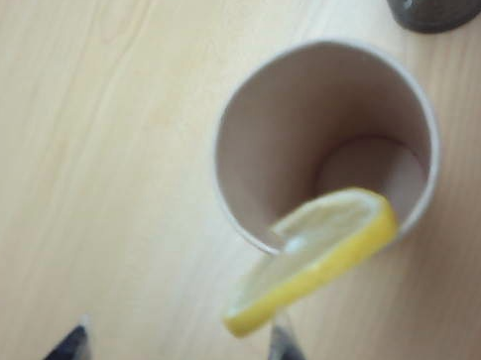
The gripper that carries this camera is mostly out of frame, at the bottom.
> distance left right from fingers to the lemon slice? Reply in plain English.
0.043 m right, more or less.
> If the gripper moves 0.02 m in the direction it points, is it still short of the lemon slice, or not? Reply YES or NO.
YES
